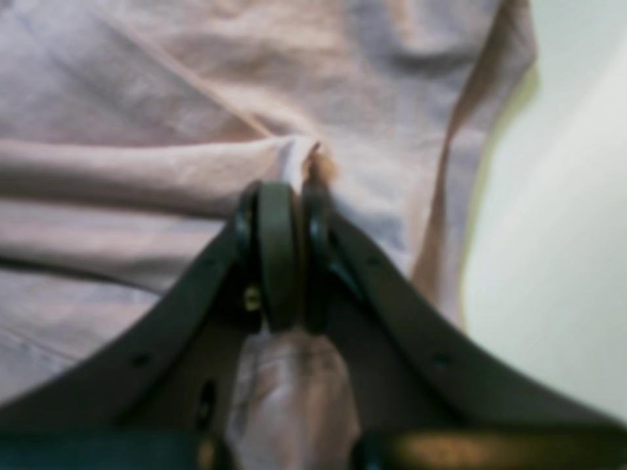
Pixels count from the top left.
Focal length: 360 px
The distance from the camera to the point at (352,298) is 8.0 centimetres.
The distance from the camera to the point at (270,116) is 13.1 centimetres.
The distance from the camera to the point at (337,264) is 8.6 centimetres.
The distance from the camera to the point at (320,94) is 13.5 centimetres.
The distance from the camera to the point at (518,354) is 13.7 centimetres.
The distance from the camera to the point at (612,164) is 14.0 centimetres.
